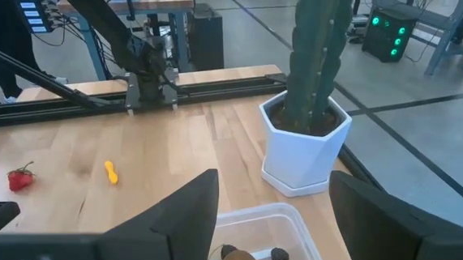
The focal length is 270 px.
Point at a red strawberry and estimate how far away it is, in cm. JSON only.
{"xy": [21, 178], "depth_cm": 44.6}
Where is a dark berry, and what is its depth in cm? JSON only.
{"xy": [279, 257], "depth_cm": 35.2}
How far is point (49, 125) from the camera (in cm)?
59.2
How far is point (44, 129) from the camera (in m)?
0.581
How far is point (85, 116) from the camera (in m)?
0.622
